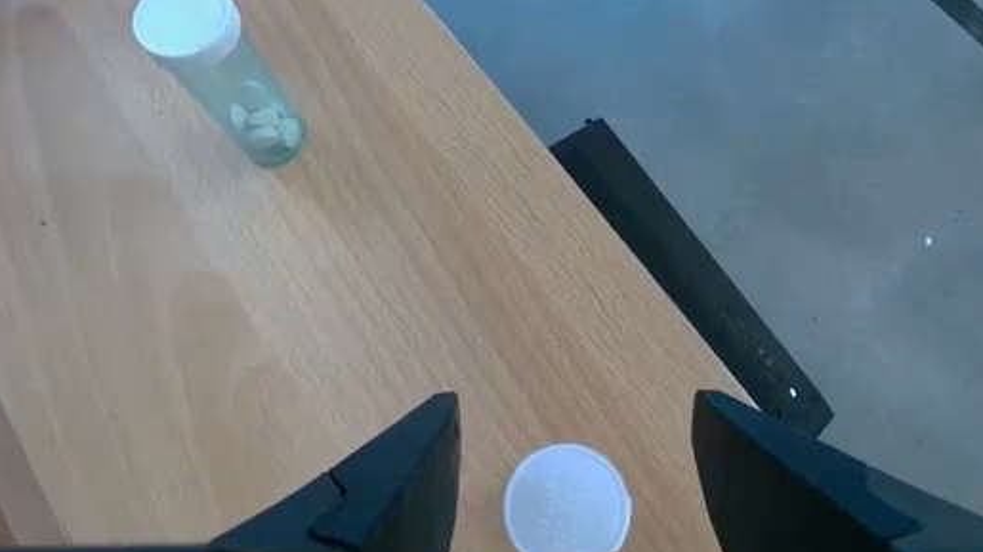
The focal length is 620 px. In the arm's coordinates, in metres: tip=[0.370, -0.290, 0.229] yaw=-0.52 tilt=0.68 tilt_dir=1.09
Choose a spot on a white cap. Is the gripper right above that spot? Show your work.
White cap: pixel (567, 507)
Spot straight below the gripper: (581, 434)
Gap right in the picture ≈ -0.003 m
Gap up in the picture ≈ -0.015 m
Picture right, in the arm's axes = (cos(yaw), sin(yaw)) = (cos(-0.52), sin(-0.52)) = (0.868, -0.497)
Picture up, in the arm's axes = (-sin(yaw), cos(yaw)) = (0.497, 0.868)
Move = gap right × picture right + gap up × picture up = -0.003 × (0.868, -0.497) + (-0.015) × (0.497, 0.868) = (-0.010, -0.012) m
Target = tip + move = (0.370, -0.290) + (-0.010, -0.012) = (0.360, -0.302) m
Length of the move = √((-0.010)² + (-0.012)²) = 0.016 m
Lined up (within 0.02 m)? 0.016 < 0.02, so yes
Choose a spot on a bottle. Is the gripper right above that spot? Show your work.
Bottle: pixel (191, 35)
Spot straight below the gripper: (581, 434)
Gap right in the picture ≈ -0.100 m
Gap up in the picture ≈ 0.103 m
Picture right, in the arm's axes = (cos(yaw), sin(yaw)) = (cos(-0.52), sin(-0.52)) = (0.868, -0.497)
Picture up, in the arm's axes = (-sin(yaw), cos(yaw)) = (0.497, 0.868)
Move = gap right × picture right + gap up × picture up = -0.100 × (0.868, -0.497) + 0.103 × (0.497, 0.868) = (-0.036, 0.139) m
Target = tip + move = (0.370, -0.290) + (-0.036, 0.139) = (0.334, -0.151) m
Length of the move = √((-0.036)² + 0.139²) = 0.144 m
Lined up (within 0.02 m)? 0.144 ≥ 0.02, so no
